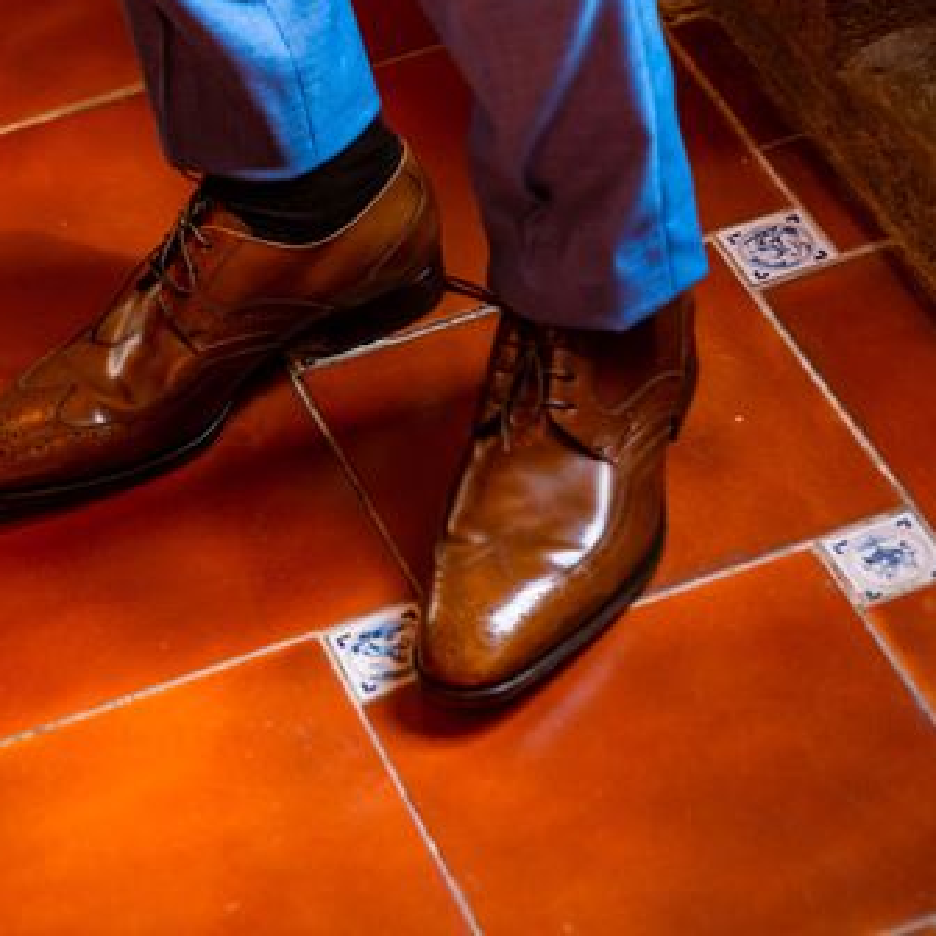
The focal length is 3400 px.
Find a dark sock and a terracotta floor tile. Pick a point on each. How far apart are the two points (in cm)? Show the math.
Dark sock: at (313, 190), depth ≈ 163.4 cm
Terracotta floor tile: at (717, 458), depth ≈ 164.7 cm
Gap across the image ≈ 23.4 cm
Depth gap = 164.7 - 163.4 = 1.3 cm
Total distance = √(gap across the image² + depth gap²) = √(23.4² + 1.3²) = 23.4 cm
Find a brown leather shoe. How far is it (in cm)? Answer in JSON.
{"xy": [196, 344], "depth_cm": 165.3}
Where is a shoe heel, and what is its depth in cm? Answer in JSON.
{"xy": [374, 316], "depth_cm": 171.4}
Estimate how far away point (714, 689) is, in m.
1.55
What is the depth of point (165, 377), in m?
1.65
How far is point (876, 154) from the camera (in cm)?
173.5
